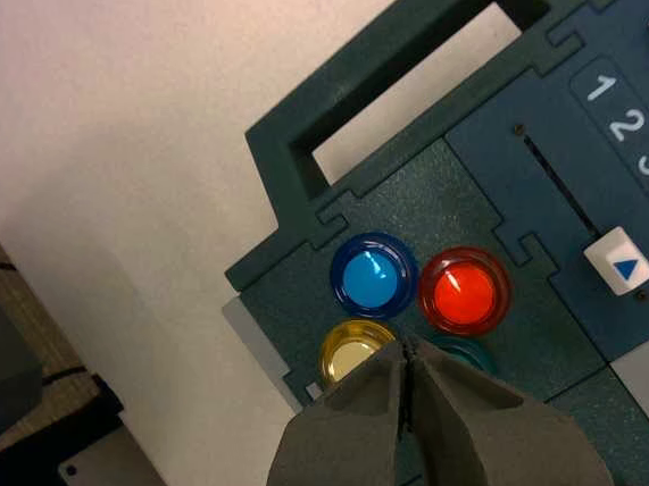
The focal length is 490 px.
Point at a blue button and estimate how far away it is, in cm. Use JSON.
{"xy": [369, 278], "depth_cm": 17.6}
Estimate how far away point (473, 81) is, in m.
0.167
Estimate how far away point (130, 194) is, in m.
0.293
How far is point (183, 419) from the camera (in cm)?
30.8
